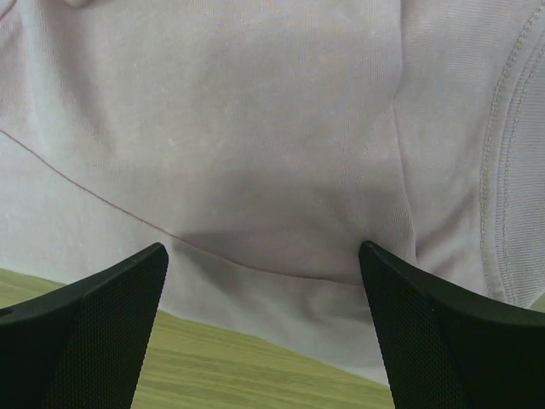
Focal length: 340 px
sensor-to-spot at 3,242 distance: 0.195 meters
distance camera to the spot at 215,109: 0.143 meters
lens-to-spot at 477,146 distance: 0.129 meters
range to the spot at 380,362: 0.167 meters
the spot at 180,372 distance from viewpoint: 0.203 meters
